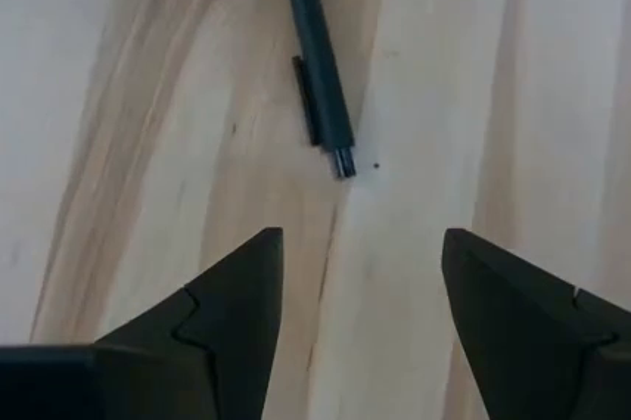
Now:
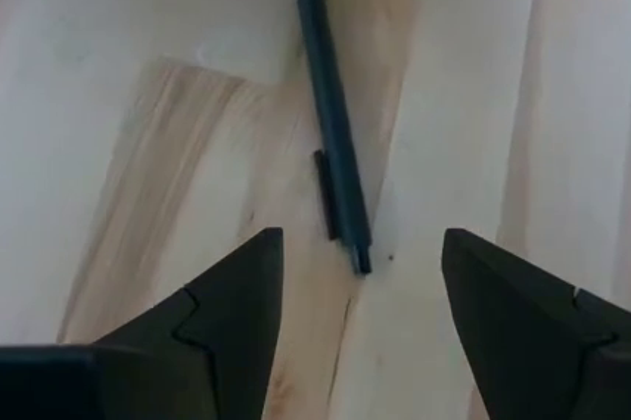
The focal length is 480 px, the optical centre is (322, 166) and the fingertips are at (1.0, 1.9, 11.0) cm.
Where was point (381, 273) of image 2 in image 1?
[366, 178]
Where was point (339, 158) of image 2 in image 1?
[319, 65]
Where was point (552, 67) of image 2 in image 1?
out of view
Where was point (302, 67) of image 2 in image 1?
out of view
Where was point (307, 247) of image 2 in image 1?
[289, 154]
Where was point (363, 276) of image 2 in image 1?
[348, 179]
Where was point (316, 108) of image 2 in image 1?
[293, 17]
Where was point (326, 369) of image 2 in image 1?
[315, 275]
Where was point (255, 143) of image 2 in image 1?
[234, 54]
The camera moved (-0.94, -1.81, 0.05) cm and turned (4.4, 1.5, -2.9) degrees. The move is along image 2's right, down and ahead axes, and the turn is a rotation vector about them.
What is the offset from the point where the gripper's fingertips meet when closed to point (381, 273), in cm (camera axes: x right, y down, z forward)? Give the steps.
In image 1: (366, 178)
Lens distortion: small
Corrected for the turn = (366, 178) rotated by (-4.4, -1.5, 2.9) degrees = (352, 217)
Shift in y = 217 - 273 = -56 px
Pixels from centre = 217 - 166 = 51 px
Depth = (focal length * move down - pixels from centre * move ahead) / shift = (480 * (-1.81) - 51 * 0.05) / (-56) = (-868.8 - 2.55) / (-56) = -871.35 / (-56) = 15.6 cm
Right of the camera = (x - centre x) * depth / focal length = (381 - 322) * 15.6 / 480 = 1.9 cm
Down from the camera = (y - centre y) * depth / focal length = (273 - 166) * 15.6 / 480 = 3.5 cm
Offset = (right, down, depth) - fingertips = (1.9, 3.5, 15.6) - (1.0, 1.9, 11.0) = (0.9, 1.6, 4.6) cm
Between the fingers? no
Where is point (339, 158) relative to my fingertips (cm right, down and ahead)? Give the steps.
In image 1: (319, 65)
Lens distortion: small
Corrected for the turn = (319, 65) rotated by (-4.4, -1.5, 2.9) degrees = (311, 103)
Shift in y = 103 - 158 = -55 px
Pixels from centre = 103 - 166 = -63 px
Depth = (focal length * move down - pixels from centre * move ahead) / shift = (480 * (-1.81) - (-63) * 0.05) / (-55) = (-868.8 - (-3.15)) / (-55) = -865.65 / (-55) = 15.7 cm
Right of the camera = (x - centre x) * depth / focal length = (339 - 322) * 15.7 / 480 = 0.6 cm
Down from the camera = (y - centre y) * depth / focal length = (158 - 166) * 15.7 / 480 = -0.3 cm
Offset = (right, down, depth) - fingertips = (0.6, -0.3, 15.7) - (1.0, 1.9, 11.0) = (-0.4, -2.2, 4.7) cm
Between the fingers? no
